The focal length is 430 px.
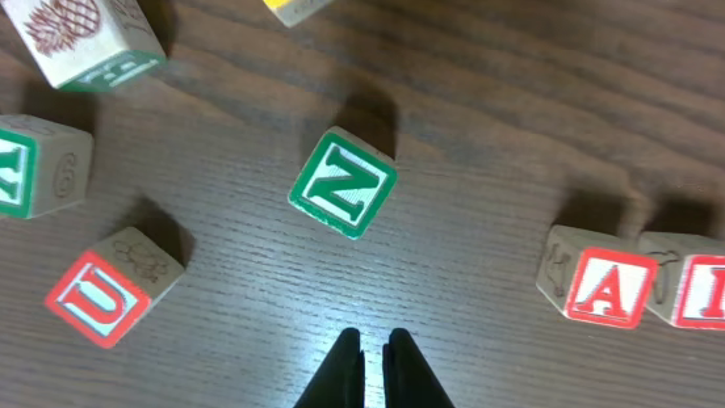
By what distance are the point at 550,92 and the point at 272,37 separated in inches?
4.45

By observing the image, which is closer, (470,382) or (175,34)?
(175,34)

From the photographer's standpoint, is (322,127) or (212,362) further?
(212,362)

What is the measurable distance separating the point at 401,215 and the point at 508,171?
49 millimetres

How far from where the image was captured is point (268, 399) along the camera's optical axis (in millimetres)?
203

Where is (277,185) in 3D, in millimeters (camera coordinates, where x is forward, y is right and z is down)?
(180, -35, -8)

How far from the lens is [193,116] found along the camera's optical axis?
0.570 feet

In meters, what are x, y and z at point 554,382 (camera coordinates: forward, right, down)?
(0.200, 0.091, 0.085)

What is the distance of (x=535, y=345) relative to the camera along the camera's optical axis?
19.5cm

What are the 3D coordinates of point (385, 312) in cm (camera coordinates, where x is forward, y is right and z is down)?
(19.2, 1.0, 4.9)

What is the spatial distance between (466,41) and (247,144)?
0.097 metres

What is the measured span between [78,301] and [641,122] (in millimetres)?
232

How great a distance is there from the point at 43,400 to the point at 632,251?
0.879 ft

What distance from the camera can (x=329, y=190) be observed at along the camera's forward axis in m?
0.149

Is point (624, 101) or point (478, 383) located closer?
point (624, 101)

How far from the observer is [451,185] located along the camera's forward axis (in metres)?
0.179

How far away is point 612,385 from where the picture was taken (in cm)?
20.0

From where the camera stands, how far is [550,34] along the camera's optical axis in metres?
0.165

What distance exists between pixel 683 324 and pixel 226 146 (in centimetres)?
19.3

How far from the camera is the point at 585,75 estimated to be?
168mm

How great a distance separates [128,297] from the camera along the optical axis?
6.29 inches
